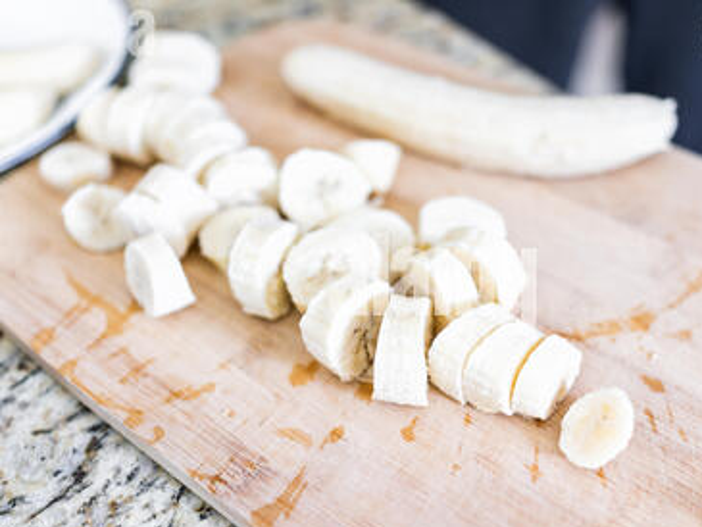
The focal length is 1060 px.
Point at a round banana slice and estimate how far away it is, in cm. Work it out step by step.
Pixel: (402, 351)
Opposite edges: (397, 402), (410, 297)
Apparent size = √((410 - 397)² + (402 - 297)²) = 106 px
True size ≈ 2.9 cm
Depth = focal length · true size / apparent size = 1060 · 2.9 / 106 = 29.0 cm
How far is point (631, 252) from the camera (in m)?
0.338
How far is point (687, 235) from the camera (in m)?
0.345
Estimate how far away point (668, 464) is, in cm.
28.2
